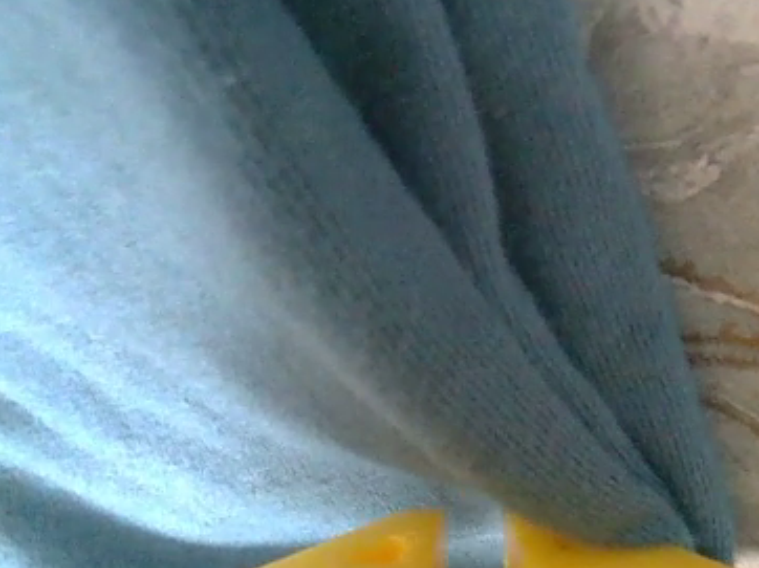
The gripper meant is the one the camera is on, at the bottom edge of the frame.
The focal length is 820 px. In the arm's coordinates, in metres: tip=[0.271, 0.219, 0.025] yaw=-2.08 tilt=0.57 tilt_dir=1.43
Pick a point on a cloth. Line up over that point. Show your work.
Cloth: at (217, 189)
Where the gripper would land: (485, 531)
Error right in the picture ≈ -0.023 m
Error up in the picture ≈ 0.045 m
Picture right, in the arm's axes = (cos(yaw), sin(yaw)) = (cos(-2.08), sin(-2.08)) = (-0.487, -0.873)
Picture up, in the arm's axes = (-sin(yaw), cos(yaw)) = (0.873, -0.487)
Move = error right × picture right + error up × picture up = -0.023 × (-0.487, -0.873) + 0.045 × (0.873, -0.487) = (0.050, -0.002) m
Goal = tip + move = (0.271, 0.219) + (0.050, -0.002) = (0.321, 0.217) m
Distance to move = √(0.050² + (-0.002)²) = 0.050 m
Lined up before moving (within 0.02 m)? 0.050 ≥ 0.02, so no
